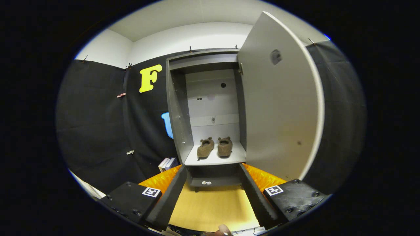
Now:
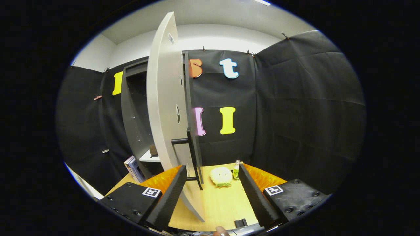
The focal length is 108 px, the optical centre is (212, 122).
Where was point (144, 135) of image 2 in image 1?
[187, 136]
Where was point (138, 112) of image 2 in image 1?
[182, 111]
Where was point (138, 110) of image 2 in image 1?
[182, 109]
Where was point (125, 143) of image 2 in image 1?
[156, 144]
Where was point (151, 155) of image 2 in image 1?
[198, 158]
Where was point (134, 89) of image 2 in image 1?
[177, 85]
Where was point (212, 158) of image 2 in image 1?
hidden
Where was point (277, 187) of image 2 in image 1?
on the gripper
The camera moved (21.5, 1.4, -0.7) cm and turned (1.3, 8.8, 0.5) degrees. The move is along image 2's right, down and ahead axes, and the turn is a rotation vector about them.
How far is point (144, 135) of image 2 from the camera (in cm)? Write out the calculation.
Match in image 1: (187, 136)
Lens distortion: too large to triangulate
Depth ~ 62.9 cm
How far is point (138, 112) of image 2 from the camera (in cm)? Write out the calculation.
Match in image 1: (182, 111)
Lens distortion: too large to triangulate
Depth ~ 58.3 cm
